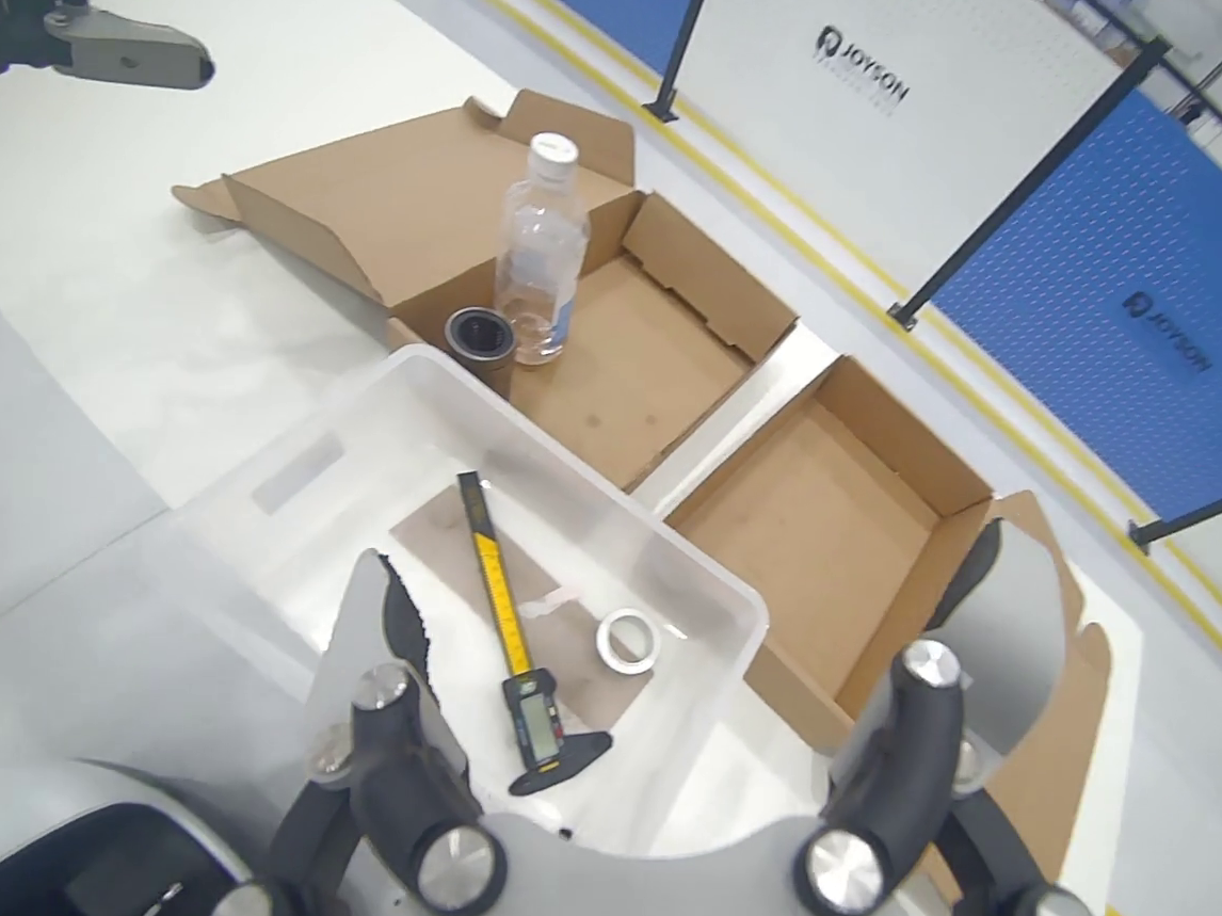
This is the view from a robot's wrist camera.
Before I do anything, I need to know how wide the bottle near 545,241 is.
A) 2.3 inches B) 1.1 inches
A
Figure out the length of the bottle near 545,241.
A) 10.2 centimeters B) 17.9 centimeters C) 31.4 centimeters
B
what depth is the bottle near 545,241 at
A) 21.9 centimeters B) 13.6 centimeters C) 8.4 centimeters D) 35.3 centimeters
D
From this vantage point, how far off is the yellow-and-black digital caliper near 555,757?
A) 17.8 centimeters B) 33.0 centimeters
B
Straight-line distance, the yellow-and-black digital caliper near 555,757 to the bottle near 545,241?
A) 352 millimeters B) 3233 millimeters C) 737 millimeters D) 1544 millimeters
A
